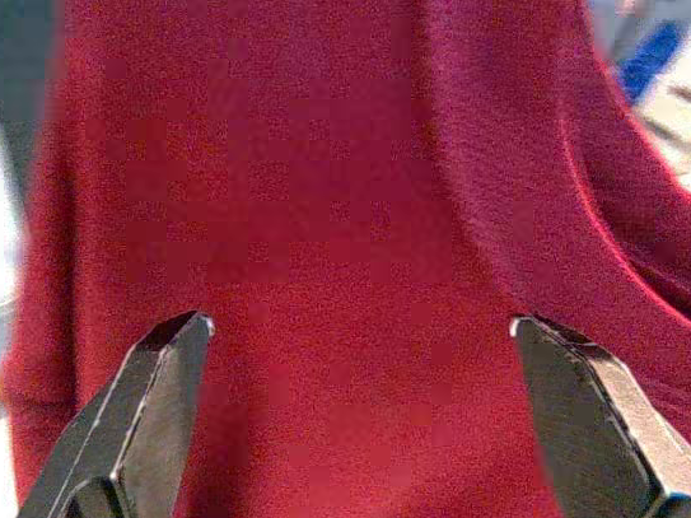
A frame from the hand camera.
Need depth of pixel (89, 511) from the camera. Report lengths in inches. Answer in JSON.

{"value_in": 2.5}

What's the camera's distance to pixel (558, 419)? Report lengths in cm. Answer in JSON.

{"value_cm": 9.0}

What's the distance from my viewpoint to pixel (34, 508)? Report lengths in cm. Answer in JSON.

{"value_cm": 6.1}

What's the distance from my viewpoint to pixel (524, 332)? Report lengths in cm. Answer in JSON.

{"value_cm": 10.5}

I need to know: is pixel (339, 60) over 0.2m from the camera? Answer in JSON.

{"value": false}

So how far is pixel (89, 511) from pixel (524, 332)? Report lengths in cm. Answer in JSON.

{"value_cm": 8.2}

